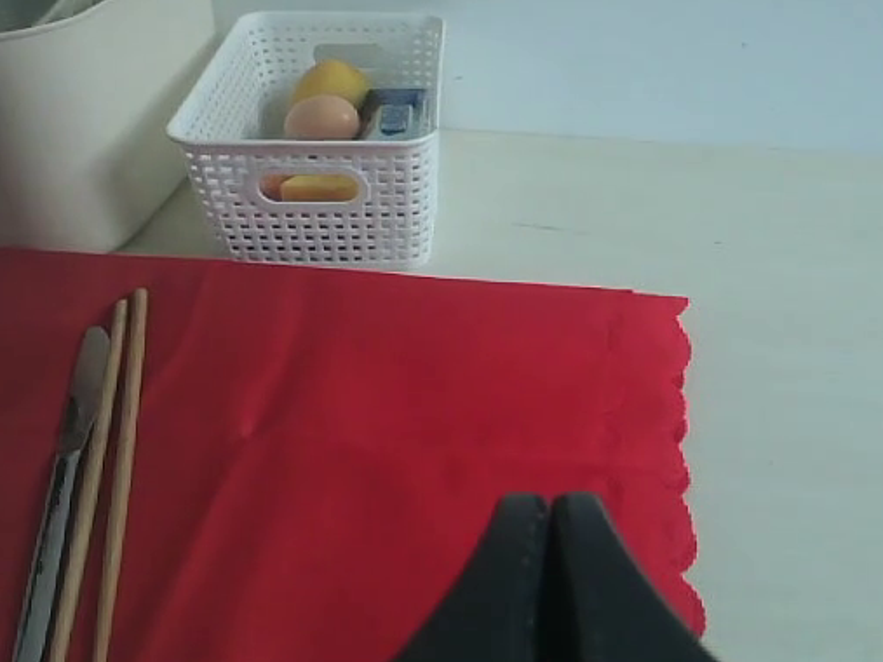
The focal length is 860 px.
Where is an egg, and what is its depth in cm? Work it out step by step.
Location: (316, 117)
Endpoints: (286, 117), (357, 117)
Size in pixels = 357 − 286 = 71 px
Physical size ≈ 4.9 cm
Depth = focal length × physical size / size in pixels = 860 × 4.9 / 71 = 59.4 cm
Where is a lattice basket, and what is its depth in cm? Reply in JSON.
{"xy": [223, 124], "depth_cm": 55.8}
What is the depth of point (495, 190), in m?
0.61
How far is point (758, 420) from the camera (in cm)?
43.0
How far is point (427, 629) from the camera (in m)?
0.08
